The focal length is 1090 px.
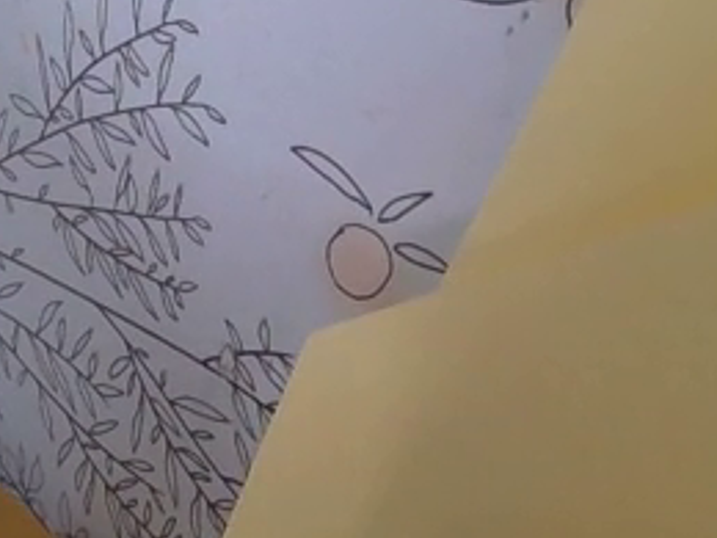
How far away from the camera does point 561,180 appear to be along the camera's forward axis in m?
0.09

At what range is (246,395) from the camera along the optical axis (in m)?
0.13

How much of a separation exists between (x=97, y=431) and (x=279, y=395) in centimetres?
3.7

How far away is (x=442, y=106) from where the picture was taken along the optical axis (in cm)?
10.1

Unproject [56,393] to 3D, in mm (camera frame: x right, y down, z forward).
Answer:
(-42, 17, 152)

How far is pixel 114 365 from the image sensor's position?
142mm

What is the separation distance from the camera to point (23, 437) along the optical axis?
0.525ft

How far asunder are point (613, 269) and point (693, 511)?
20 millimetres

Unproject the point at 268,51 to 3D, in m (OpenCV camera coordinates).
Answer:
(-0.009, -0.023, 0.114)

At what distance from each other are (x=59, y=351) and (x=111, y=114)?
36 mm

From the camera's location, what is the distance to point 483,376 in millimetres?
94

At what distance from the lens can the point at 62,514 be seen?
0.16 m

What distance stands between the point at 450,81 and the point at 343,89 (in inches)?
0.51

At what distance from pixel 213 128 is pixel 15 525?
0.07 meters

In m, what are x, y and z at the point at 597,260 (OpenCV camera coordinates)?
(0.019, -0.001, 0.087)

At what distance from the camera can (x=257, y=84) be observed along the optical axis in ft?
0.38

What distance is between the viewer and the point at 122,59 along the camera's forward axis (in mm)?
129
